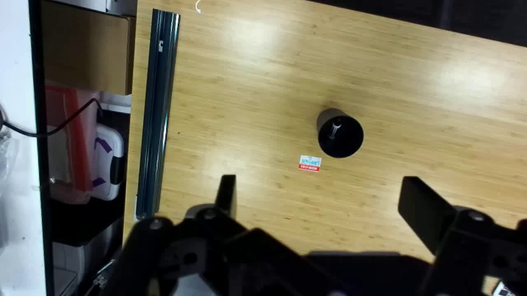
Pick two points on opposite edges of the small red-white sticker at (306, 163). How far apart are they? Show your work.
Physical span: about 5.2 cm
Endpoints: (299, 162), (320, 165)
Span in pixels = sqrt((320 - 299)^2 + (165 - 162)^2) = 21 px
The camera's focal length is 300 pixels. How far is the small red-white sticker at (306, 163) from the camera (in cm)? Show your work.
Distance from the camera = focal length * physical span / span in pixels = 300 * 5.2 / 21 = 74.3 cm
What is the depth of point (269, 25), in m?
0.65
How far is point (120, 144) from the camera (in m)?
1.02
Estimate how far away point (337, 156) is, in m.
0.63
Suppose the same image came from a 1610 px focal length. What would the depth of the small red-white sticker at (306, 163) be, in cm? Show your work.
Distance from the camera = focal length * physical span / span in pixels = 1610 * 5.2 / 21 = 398.7 cm
